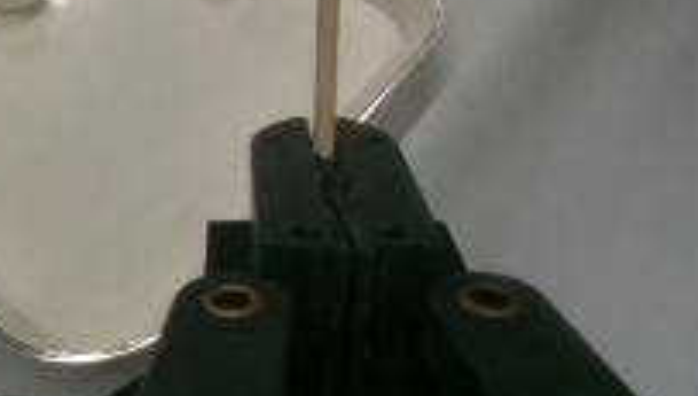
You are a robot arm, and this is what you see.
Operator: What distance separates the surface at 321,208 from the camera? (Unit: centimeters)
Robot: Approximately 8.7 centimeters.
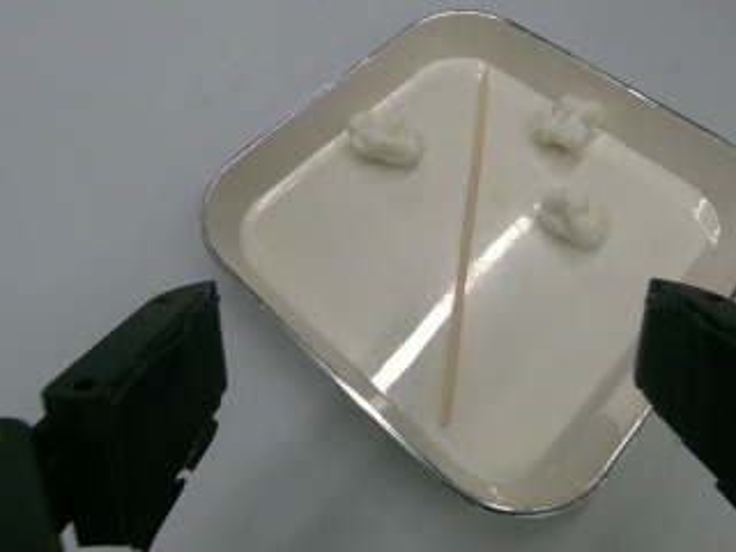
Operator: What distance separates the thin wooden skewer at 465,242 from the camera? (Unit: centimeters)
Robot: Approximately 17.5 centimeters.
